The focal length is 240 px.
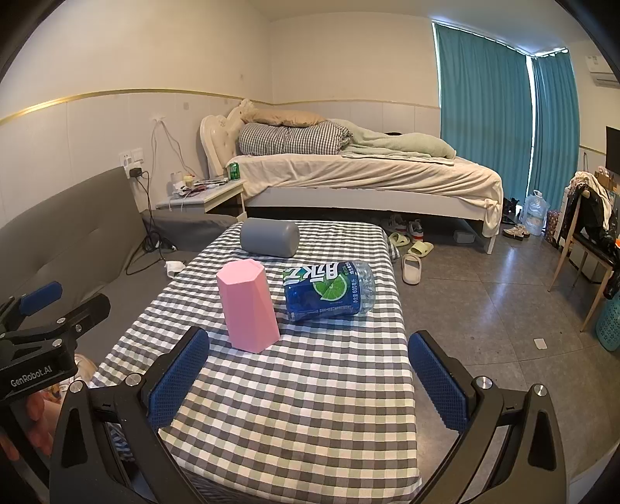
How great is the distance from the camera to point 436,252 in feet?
4.88

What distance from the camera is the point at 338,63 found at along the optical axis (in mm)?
2200

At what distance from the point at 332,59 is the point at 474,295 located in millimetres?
2976

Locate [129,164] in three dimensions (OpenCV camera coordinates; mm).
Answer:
(-950, -503, 916)

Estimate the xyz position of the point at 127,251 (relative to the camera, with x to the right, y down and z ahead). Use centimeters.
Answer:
(-83.2, -4.1, 86.0)

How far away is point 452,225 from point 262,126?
179.1cm

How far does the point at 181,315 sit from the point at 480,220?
1871mm

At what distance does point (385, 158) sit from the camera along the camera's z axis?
1.39 metres

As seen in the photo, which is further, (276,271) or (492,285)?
(492,285)

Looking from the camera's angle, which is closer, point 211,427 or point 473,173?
point 211,427

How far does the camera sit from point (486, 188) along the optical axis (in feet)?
3.98

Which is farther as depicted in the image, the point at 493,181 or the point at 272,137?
the point at 272,137

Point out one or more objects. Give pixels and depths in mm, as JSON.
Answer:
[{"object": "blue-labelled plastic bottle", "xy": [329, 291], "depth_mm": 279}]

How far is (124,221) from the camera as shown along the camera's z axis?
33.51 inches

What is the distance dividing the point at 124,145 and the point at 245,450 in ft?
4.58

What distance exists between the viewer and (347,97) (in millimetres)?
2402

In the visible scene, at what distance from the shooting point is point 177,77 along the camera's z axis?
107.7 centimetres

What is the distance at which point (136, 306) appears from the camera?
0.64 metres
